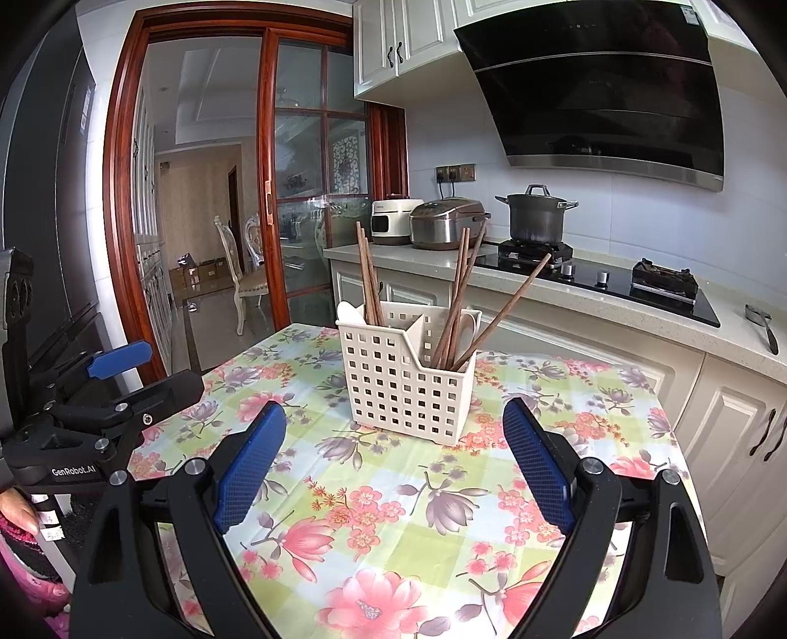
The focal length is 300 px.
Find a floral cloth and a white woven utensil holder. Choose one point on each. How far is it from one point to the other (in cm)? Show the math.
Floral cloth: at (370, 533), depth ≈ 23.5 cm
White woven utensil holder: at (394, 389), depth ≈ 33.9 cm
Difference across the image ≈ 12.4 cm
Depth difference = 33.9 - 23.5 = 10.4 cm
Distance = √(difference across the image² + depth difference²) = √(12.4² + 10.4²) = 16.2 cm
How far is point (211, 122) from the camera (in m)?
3.232
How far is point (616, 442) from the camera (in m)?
0.302
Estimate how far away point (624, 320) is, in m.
0.513
